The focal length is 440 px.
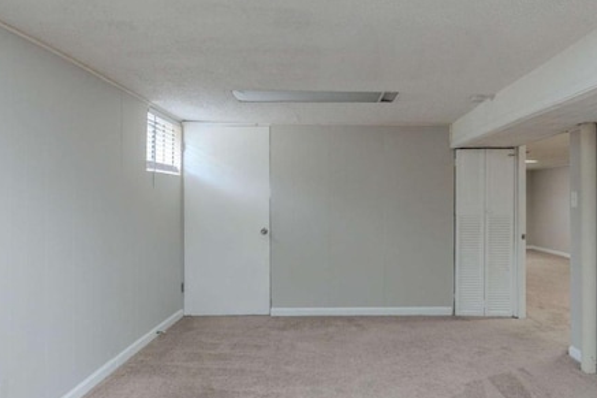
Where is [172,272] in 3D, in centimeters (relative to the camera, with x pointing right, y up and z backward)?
(-134, -78, -489)

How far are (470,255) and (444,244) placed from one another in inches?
13.0

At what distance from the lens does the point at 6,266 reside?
2424 mm

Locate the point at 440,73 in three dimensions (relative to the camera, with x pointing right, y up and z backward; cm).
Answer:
(98, 87, -290)

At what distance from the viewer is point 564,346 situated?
3879 millimetres

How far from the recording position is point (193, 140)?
5.16 metres

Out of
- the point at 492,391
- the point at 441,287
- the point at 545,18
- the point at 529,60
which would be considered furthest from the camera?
the point at 441,287

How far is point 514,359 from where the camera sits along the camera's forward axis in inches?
143

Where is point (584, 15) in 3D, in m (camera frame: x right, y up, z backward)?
(1.35, 0.87, -1.91)

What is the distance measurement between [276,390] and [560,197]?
28.9ft

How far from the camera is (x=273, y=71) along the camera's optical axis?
2.98 metres

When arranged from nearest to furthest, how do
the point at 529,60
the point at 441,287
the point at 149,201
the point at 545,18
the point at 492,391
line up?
1. the point at 545,18
2. the point at 529,60
3. the point at 492,391
4. the point at 149,201
5. the point at 441,287

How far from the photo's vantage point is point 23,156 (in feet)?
8.29

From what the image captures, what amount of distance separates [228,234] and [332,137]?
5.45 feet

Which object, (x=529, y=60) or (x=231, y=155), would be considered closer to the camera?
(x=529, y=60)

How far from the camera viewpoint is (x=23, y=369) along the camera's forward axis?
2576mm

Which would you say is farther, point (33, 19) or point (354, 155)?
point (354, 155)

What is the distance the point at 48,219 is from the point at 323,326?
288cm

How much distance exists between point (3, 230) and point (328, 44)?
1977 millimetres

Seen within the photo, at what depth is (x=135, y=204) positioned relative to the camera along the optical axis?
3941 millimetres

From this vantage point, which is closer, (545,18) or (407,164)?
(545,18)

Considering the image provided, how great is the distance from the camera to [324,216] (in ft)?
16.7

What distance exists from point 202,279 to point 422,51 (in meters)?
3.76
